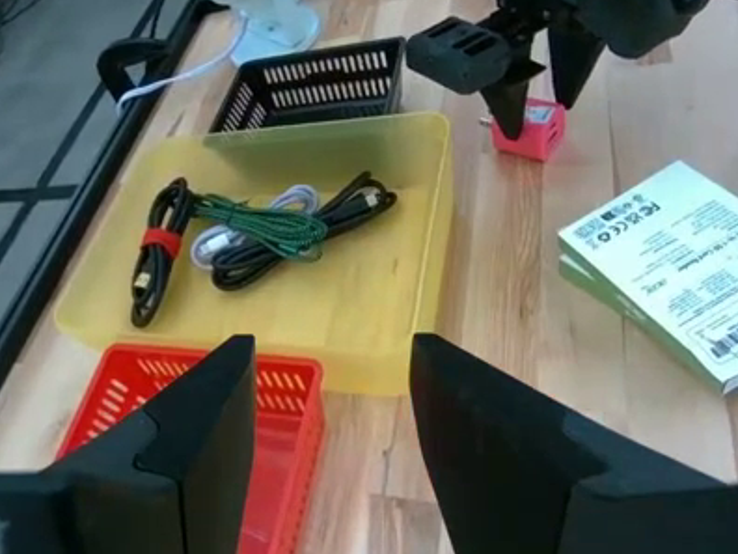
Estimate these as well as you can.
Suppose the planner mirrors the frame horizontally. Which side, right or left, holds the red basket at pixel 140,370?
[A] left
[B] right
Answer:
[B] right
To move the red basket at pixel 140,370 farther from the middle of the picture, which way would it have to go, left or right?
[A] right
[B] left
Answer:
[B] left
